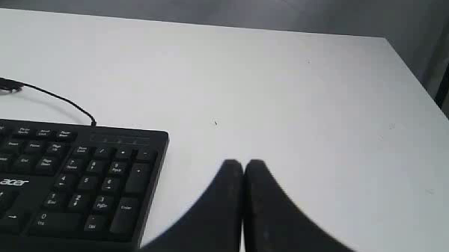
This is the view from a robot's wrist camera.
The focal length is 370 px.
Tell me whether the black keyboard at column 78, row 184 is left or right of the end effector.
Left.
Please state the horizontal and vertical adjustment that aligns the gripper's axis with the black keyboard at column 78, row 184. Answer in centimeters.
Left: 13.7 centimetres, down: 10.4 centimetres.
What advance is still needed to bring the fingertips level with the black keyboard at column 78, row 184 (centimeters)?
17.6 centimetres.
